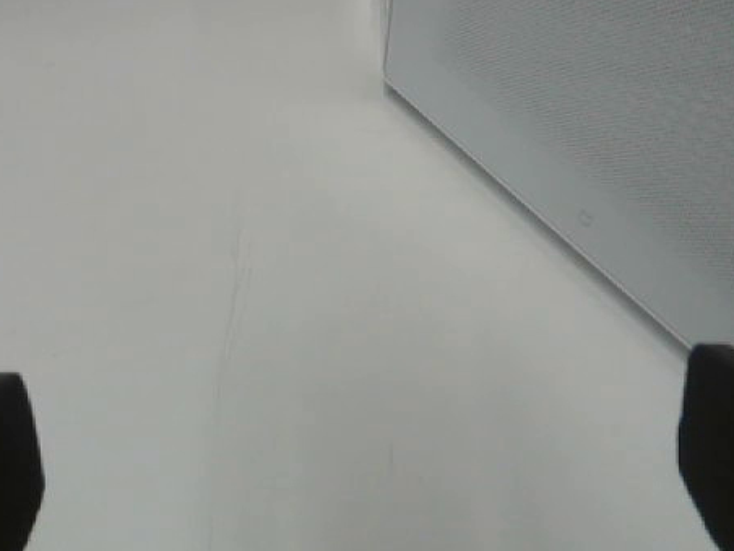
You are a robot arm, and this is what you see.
How far back from the lens is point (280, 527) in centimetres? No need to be exact. Answer in a sentence. Answer: Seen from the camera, point (280, 527) lies at a depth of 36 centimeters.
I'd like the distance from the camera to point (142, 366). Give it in centimetres. No need to be exact. Answer in a sentence. Answer: Along the camera's viewing axis, point (142, 366) is 40 centimeters out.
Is point (650, 164) farther from the camera than point (468, 173)? Write 1 for yes and 0 for no. Answer: 0
